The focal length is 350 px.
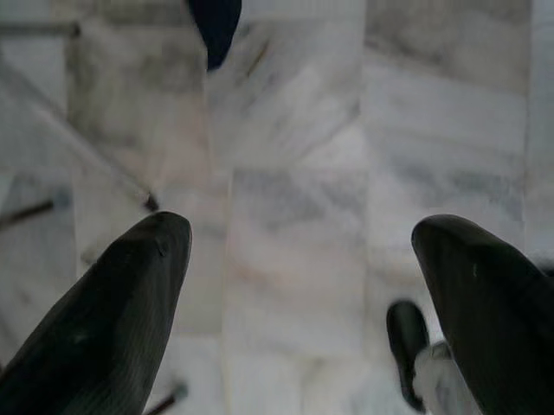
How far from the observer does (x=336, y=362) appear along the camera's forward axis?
0.661 m

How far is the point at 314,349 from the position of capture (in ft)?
2.188

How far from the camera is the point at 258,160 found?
71.0cm

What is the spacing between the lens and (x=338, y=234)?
2.230 feet

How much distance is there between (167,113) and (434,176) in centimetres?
57.1

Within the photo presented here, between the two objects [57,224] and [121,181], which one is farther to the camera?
[57,224]

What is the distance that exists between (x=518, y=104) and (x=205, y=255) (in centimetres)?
67.4

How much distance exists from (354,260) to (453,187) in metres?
0.234

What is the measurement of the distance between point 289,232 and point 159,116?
1.274ft

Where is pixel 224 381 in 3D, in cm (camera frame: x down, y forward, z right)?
(33.6, 68.1, -10.9)

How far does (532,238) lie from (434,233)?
2.314 feet

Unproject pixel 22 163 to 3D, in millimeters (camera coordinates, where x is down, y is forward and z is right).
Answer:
(-105, 826, -608)

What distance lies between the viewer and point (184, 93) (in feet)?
2.522

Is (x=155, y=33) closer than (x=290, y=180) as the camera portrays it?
No

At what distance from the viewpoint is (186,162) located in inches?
28.93

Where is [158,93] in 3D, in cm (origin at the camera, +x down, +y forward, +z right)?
(-25.7, 78.9, -27.4)

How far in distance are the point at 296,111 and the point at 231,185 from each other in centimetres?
19.9

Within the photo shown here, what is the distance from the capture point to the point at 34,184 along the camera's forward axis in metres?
0.816

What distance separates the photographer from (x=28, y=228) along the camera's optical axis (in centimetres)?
80.7

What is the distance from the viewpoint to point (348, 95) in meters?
0.702
